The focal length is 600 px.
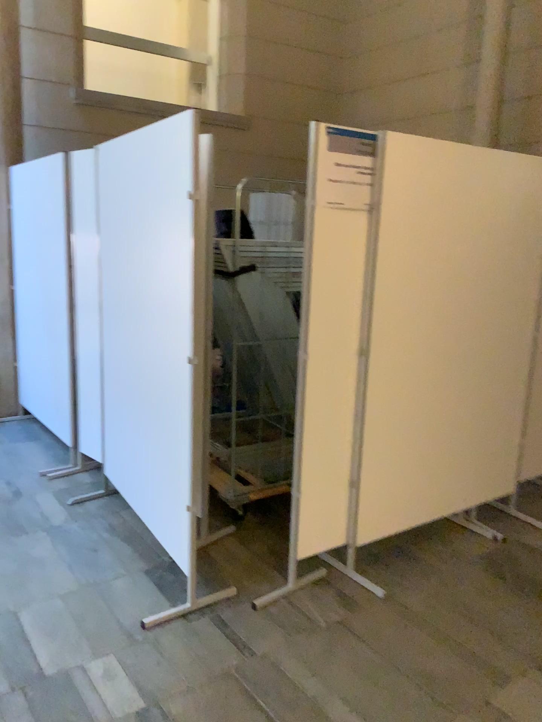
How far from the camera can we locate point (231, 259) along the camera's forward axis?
9.52 feet

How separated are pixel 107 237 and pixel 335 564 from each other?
76.7 inches

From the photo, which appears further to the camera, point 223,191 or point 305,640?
point 223,191

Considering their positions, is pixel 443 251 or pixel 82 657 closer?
pixel 82 657

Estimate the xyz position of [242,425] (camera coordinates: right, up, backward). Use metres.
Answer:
(-0.17, -0.46, -3.81)

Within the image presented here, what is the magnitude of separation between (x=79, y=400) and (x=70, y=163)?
1.42 metres

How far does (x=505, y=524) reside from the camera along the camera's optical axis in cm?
325

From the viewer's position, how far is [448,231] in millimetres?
2734

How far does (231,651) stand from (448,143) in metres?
2.28

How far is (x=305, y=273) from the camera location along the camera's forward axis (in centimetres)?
240

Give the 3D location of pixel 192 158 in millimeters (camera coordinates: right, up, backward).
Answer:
(-322, 807, -2480)

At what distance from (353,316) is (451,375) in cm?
75

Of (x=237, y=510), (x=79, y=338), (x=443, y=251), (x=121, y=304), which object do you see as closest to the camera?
(x=443, y=251)

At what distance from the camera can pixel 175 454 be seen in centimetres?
258

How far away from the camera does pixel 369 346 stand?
8.47 feet

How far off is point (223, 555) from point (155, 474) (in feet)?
1.73

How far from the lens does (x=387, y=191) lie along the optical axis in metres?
2.48

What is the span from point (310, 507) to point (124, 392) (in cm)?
110

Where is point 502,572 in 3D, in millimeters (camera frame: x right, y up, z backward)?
(1080, -1020, -2785)

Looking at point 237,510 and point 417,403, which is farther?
point 237,510

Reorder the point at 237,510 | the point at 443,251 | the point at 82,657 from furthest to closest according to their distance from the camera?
the point at 237,510 → the point at 443,251 → the point at 82,657

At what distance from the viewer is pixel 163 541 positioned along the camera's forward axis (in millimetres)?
2740

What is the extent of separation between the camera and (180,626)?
2.33m
